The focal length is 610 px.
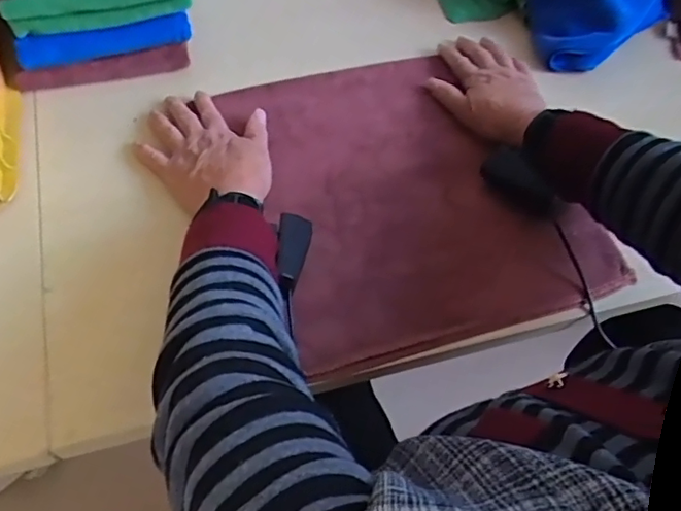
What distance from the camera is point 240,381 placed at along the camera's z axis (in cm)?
30.4

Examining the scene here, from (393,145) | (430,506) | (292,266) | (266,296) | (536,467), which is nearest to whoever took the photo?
(430,506)

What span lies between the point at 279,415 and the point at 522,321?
297 millimetres

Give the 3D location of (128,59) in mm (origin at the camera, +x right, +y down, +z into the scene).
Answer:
(-222, -205, 638)

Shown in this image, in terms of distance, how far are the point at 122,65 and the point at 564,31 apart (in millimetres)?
493

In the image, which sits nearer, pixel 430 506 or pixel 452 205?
pixel 430 506

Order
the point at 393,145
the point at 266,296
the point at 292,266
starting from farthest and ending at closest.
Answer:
the point at 393,145 > the point at 292,266 > the point at 266,296

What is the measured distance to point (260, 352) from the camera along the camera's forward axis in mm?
337

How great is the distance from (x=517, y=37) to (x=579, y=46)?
7.2 centimetres

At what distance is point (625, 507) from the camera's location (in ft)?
0.617

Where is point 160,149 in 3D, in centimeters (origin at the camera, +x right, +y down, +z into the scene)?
(-17.1, -10.0, 57.9)

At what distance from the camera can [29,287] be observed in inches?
20.17

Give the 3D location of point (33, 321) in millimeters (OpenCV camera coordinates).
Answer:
(-250, 54, 497)

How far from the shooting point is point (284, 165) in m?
0.581

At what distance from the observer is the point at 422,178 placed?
0.578 m

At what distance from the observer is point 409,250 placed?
543mm

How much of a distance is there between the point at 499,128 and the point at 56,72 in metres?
0.450

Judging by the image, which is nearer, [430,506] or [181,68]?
[430,506]

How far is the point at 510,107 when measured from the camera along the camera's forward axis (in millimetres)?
594

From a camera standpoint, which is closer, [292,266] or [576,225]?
[292,266]

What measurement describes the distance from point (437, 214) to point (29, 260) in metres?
0.363

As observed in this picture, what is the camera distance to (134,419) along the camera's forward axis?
1.495ft

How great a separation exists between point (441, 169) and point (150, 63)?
32.9 centimetres
